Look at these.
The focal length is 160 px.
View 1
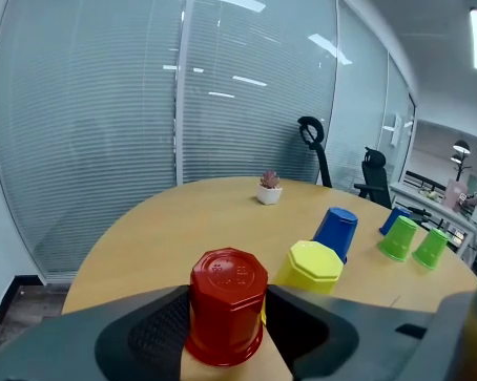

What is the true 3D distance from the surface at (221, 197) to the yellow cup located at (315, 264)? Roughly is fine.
About 0.35 m

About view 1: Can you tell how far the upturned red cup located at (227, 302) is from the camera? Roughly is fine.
About 0.07 m

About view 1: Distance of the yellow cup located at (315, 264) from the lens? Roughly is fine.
About 0.11 m

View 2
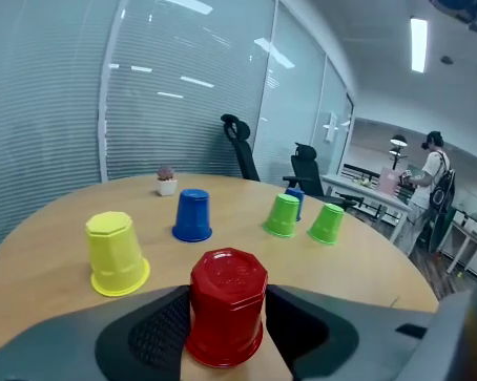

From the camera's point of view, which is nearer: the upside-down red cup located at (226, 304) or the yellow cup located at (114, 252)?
The upside-down red cup

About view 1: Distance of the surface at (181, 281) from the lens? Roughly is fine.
About 0.16 m

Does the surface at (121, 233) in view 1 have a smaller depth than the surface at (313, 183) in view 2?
Yes

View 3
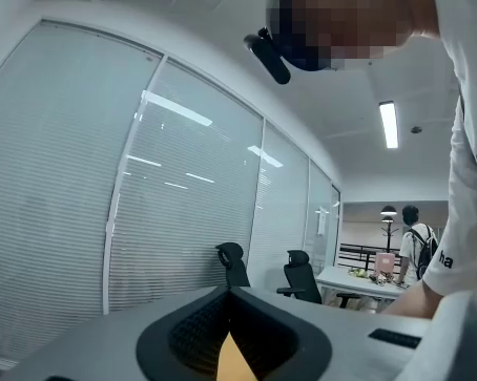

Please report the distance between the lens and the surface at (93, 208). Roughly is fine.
About 0.64 m

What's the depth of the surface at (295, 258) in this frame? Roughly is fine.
About 1.49 m

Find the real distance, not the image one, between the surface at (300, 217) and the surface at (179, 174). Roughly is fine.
About 1.66 m

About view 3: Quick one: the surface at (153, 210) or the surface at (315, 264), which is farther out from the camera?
The surface at (315, 264)

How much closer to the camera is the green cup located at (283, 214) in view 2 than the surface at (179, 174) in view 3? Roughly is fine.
0.69 m

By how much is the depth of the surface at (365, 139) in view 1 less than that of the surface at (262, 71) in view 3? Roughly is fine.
0.35 m

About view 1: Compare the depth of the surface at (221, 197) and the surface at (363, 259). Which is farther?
The surface at (221, 197)

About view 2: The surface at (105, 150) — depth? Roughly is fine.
About 0.65 m

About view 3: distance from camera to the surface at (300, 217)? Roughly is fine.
About 2.03 m

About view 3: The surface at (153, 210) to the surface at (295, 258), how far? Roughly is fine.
About 1.40 m

